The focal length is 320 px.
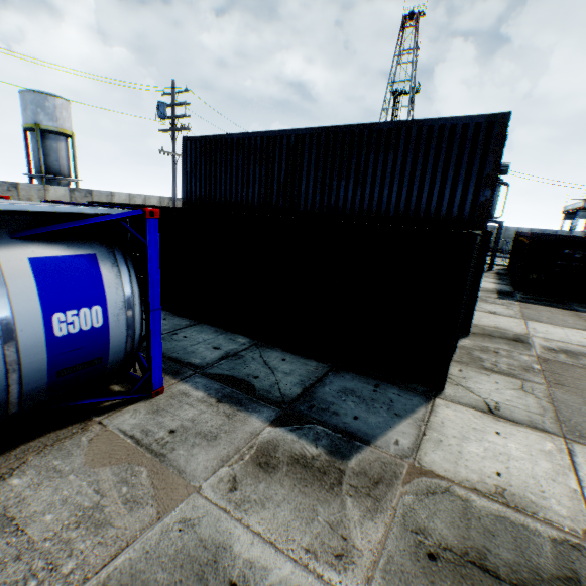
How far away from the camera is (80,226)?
160 inches

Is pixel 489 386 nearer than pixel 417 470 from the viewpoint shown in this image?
No

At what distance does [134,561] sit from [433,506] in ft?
10.3

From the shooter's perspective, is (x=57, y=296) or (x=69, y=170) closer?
(x=57, y=296)

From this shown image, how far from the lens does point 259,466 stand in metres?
4.02

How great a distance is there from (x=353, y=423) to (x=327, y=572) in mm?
2306

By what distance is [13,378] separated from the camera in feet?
11.8

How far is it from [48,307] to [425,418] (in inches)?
222

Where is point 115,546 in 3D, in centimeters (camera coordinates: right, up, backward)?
(-165, -236, -294)

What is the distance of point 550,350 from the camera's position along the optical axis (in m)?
8.91

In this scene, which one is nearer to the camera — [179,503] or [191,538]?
[191,538]

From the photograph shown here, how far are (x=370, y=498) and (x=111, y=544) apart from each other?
270 centimetres

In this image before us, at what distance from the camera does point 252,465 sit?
159 inches

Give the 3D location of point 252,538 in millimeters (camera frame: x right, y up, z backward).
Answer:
(-398, -2410, -3127)

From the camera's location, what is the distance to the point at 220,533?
3.15 m

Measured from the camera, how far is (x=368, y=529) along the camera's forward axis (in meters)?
3.33

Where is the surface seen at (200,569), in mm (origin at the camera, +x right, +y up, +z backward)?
(-825, -2455, -2812)

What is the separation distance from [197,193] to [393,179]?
862 centimetres

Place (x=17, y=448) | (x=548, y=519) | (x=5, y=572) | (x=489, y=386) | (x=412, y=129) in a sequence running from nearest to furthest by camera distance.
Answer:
(x=5, y=572)
(x=548, y=519)
(x=17, y=448)
(x=489, y=386)
(x=412, y=129)

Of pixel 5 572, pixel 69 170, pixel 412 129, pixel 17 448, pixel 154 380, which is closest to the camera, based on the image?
pixel 5 572

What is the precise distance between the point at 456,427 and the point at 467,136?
775 cm

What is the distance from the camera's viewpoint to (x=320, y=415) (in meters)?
5.18

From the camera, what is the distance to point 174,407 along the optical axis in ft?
16.5
